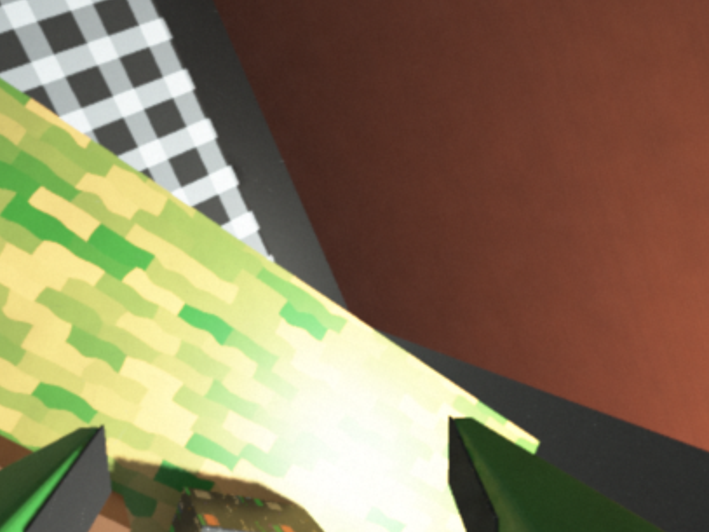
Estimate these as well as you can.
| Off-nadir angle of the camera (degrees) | 28 degrees |
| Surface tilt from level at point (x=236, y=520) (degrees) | 90 degrees |
